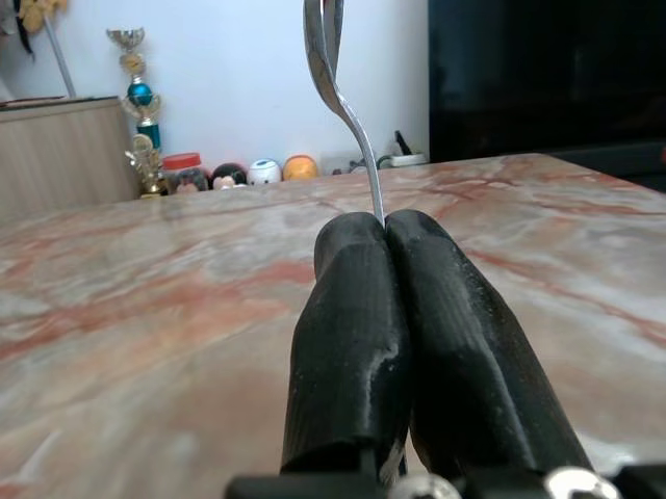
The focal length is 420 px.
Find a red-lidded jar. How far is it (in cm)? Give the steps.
Pixel: (185, 177)
Edges: (165, 178), (204, 170)
Size in pixels = √((204 − 165)² + (178 − 170)²) = 40 px
True size ≈ 10.2 cm
Depth = focal length × true size / size in pixels = 420 × 10.2 / 40 = 107.1 cm
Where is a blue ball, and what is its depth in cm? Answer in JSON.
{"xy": [139, 94], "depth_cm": 114.5}
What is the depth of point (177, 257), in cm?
43.7
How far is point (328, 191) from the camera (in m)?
0.616
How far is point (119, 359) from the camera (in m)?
0.278
